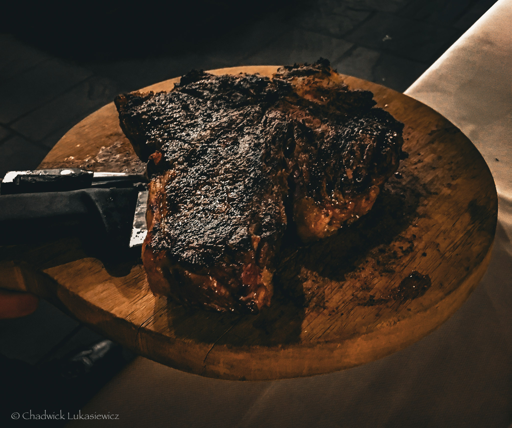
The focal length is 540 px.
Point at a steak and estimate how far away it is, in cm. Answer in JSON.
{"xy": [252, 174], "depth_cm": 33.3}
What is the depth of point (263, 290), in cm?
30.9
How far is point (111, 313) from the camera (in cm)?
32.3
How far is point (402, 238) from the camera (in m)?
0.354
